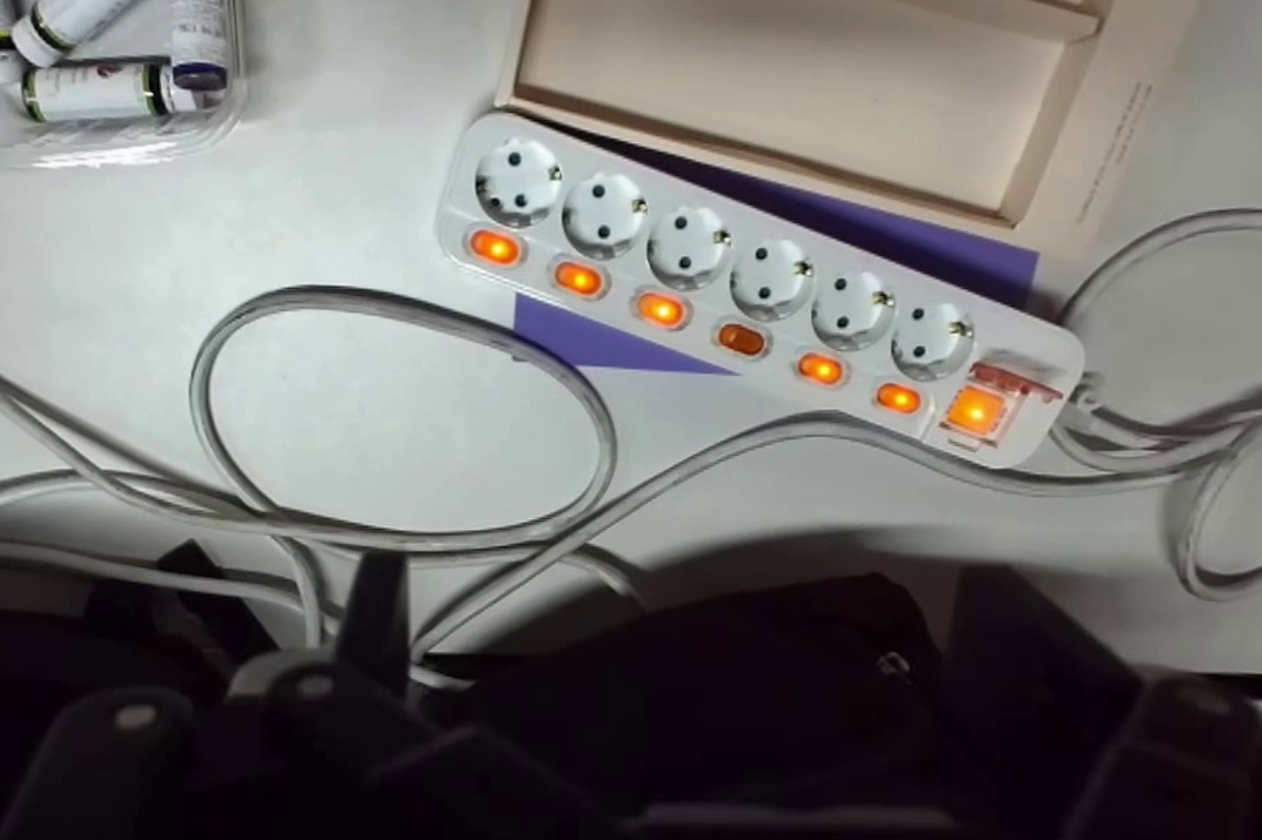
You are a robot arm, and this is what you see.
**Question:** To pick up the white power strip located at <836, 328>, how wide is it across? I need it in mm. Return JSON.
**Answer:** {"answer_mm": 73}

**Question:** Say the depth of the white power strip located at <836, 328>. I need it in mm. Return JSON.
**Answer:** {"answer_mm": 491}

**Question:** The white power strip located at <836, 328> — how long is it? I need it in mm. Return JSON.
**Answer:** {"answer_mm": 312}

